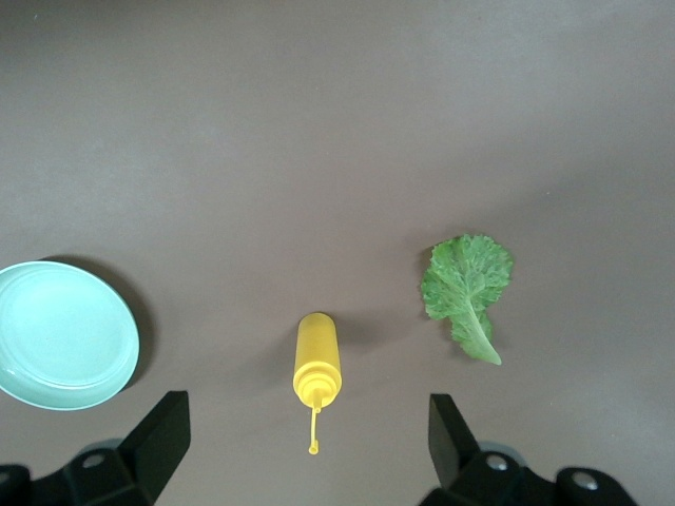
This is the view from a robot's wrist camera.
**Question:** Along the camera axes (x forward, y right, z up), how far is the green lettuce leaf from the camera in each direction? Give signed values in inches.
**Answer:** [19.8, 6.2, -1.0]

**Question:** Tell me where the yellow squeeze bottle is, measured from the fingertips: x, y, z in inches, camera axes x forward, y right, z up.
**Answer:** [8.8, -0.4, -2.3]

